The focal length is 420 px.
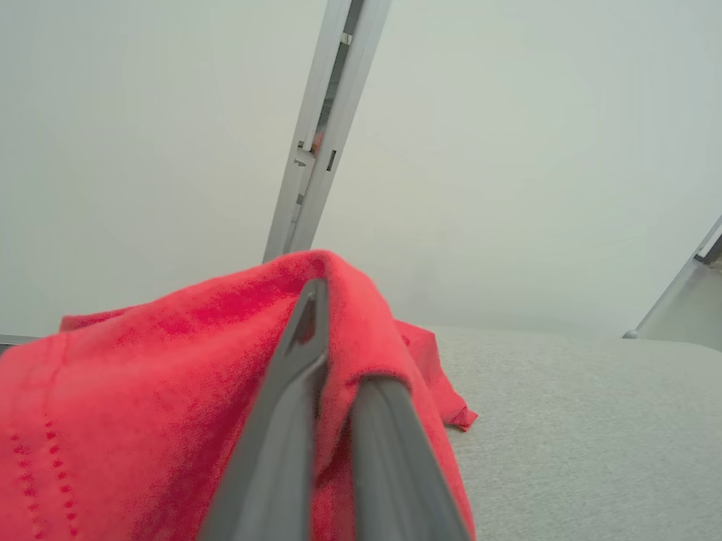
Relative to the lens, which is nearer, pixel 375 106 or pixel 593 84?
pixel 375 106

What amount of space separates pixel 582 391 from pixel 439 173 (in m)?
0.402

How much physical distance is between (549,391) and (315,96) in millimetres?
494

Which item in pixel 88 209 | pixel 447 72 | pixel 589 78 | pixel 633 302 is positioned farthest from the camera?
pixel 633 302

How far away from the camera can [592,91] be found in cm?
73.9

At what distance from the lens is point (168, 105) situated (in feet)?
1.788

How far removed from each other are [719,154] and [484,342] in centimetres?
77.1

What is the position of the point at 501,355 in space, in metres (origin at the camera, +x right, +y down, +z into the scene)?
(0.166, 0.102, 0.521)

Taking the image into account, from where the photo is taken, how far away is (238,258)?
0.705 metres

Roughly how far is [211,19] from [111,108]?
0.178 metres

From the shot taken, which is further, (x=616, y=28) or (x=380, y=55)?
(x=616, y=28)

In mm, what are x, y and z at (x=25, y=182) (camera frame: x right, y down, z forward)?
(-468, -123, 531)

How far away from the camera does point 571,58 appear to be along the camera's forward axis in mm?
695

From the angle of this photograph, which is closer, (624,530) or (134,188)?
(624,530)

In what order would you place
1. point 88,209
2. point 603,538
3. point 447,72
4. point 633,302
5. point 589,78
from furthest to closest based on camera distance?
point 633,302
point 589,78
point 447,72
point 88,209
point 603,538

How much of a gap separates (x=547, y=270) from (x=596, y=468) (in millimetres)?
609

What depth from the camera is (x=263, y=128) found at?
0.607m

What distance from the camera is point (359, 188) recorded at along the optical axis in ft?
2.333

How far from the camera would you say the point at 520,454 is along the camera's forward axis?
38.8 centimetres

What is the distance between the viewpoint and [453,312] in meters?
0.943

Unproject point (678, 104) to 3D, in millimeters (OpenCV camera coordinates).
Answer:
(588, -308, 810)

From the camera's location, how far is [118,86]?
20.13 inches

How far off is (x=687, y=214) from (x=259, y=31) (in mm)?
992
